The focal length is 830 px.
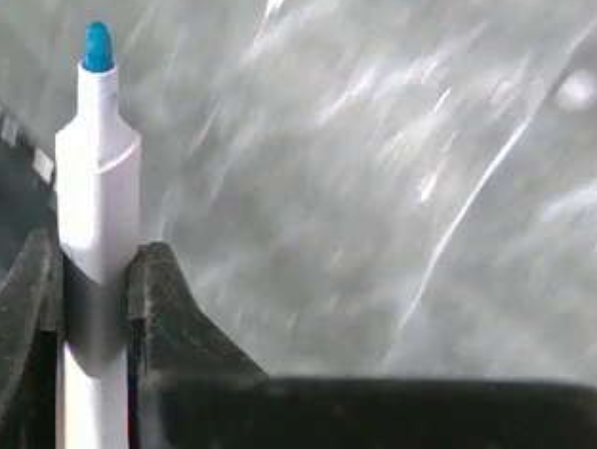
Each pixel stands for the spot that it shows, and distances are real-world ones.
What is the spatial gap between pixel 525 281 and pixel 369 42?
0.077m

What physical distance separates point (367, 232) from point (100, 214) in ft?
0.460

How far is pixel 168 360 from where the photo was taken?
88 mm

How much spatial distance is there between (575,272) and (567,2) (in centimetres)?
6.8

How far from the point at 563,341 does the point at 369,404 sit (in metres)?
0.211

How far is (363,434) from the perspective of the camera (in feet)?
0.115

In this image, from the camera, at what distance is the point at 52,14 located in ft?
0.959

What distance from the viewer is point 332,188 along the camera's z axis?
25.6 centimetres

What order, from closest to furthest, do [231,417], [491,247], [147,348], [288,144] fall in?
[231,417] < [147,348] < [491,247] < [288,144]

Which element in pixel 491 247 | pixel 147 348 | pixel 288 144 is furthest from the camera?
pixel 288 144

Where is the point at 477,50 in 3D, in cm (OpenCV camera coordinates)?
(4.6, -4.6, 22.6)

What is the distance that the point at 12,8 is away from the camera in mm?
302

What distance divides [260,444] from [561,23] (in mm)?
201

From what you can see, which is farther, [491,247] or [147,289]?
[491,247]

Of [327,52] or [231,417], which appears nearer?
[231,417]

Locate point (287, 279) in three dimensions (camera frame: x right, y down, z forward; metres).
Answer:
(-0.005, 0.017, 0.272)

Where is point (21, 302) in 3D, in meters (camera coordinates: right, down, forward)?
(-0.036, 0.010, 0.104)

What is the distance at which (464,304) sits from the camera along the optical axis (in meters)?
0.246

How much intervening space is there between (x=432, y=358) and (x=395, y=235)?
3.7 cm

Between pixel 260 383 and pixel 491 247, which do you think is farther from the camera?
pixel 491 247

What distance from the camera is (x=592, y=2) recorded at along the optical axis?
8.27 inches

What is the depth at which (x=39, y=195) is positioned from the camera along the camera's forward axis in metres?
0.317

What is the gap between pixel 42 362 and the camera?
8.8 centimetres
